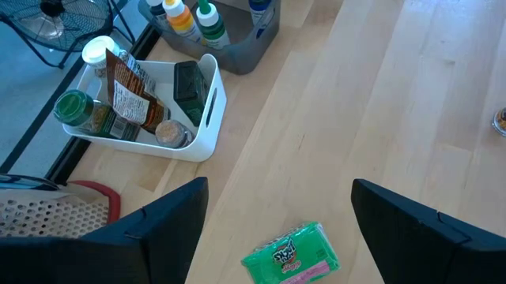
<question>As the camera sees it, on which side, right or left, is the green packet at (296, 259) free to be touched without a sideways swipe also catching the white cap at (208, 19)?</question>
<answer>Right</answer>
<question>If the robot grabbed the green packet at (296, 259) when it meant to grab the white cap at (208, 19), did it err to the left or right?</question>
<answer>Right</answer>
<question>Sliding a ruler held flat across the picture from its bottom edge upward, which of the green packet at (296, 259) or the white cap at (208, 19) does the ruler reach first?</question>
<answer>The green packet</answer>
